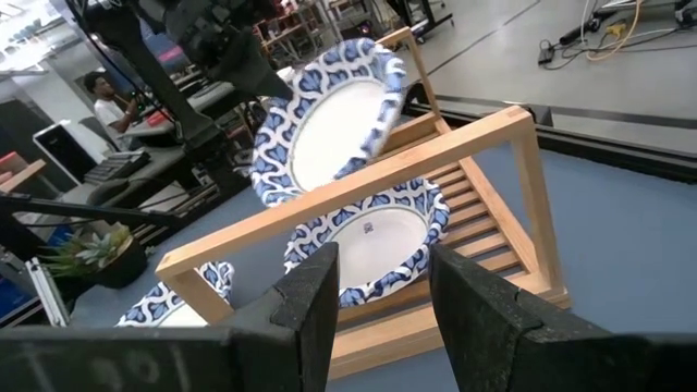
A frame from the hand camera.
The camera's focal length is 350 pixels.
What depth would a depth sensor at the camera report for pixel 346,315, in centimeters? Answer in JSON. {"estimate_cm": 35.5}
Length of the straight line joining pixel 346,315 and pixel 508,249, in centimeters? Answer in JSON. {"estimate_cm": 16.8}
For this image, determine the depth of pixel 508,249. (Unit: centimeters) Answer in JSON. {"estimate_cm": 33.8}
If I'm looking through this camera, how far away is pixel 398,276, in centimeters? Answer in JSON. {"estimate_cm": 28.7}
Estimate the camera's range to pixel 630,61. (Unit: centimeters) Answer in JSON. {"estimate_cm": 233.4}
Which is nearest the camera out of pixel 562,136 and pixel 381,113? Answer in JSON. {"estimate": "pixel 381,113"}
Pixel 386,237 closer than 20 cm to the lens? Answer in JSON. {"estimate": false}
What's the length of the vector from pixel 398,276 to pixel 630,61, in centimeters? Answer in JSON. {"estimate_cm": 287.7}
